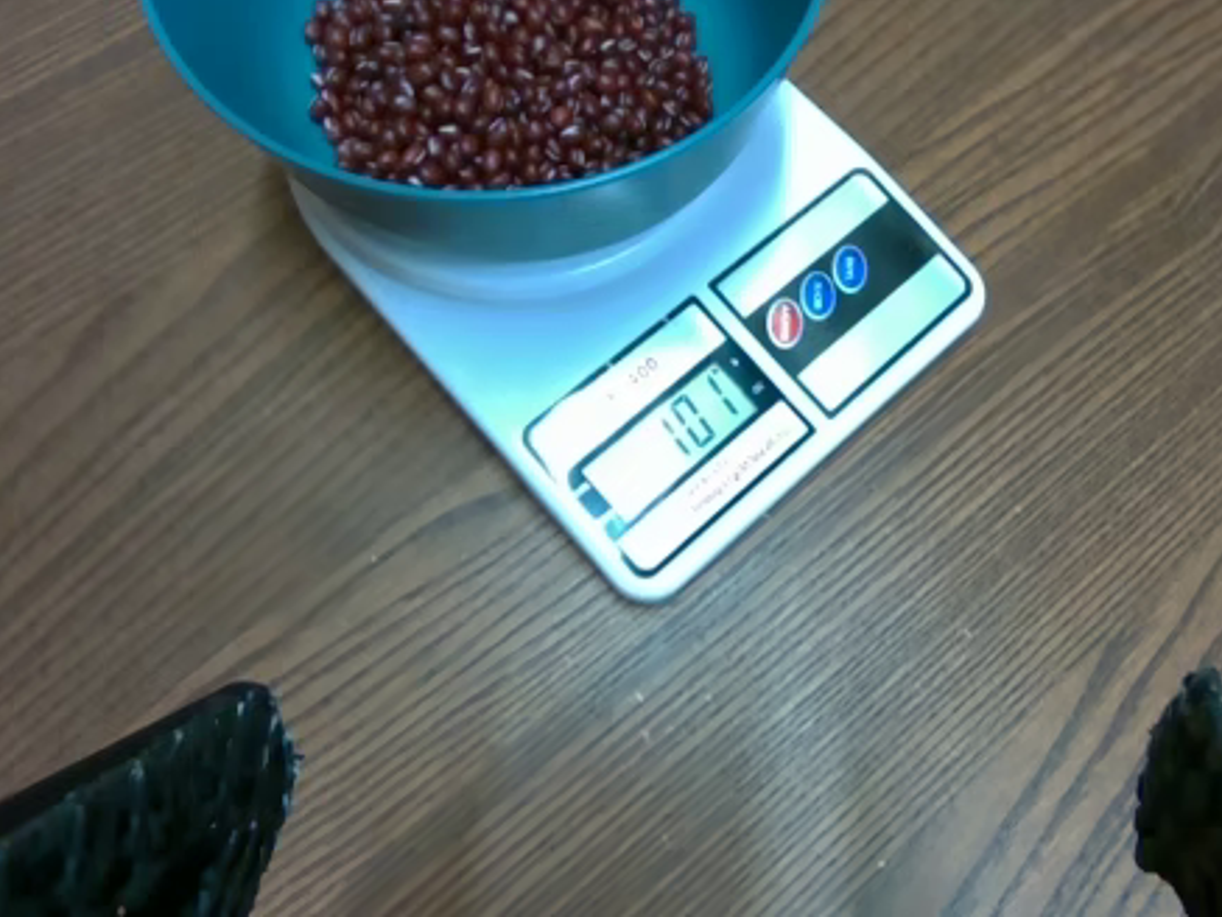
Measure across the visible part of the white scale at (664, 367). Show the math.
Real span ≈ 14.9 cm
Edges: (464, 408), (813, 107)
Span in the image = sqrt((813 - 464)^2 + (408 - 107)^2) = 461 px
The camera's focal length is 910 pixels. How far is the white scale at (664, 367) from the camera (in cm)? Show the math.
Depth = focal length * real span / span in the image = 910 * 14.9 / 461 = 29.4 cm
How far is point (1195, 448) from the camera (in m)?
0.29
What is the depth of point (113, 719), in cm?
24.5
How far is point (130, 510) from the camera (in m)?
0.26
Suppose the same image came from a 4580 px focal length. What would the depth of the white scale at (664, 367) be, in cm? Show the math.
Depth = focal length * real span / span in the image = 4580 * 14.9 / 461 = 148.0 cm
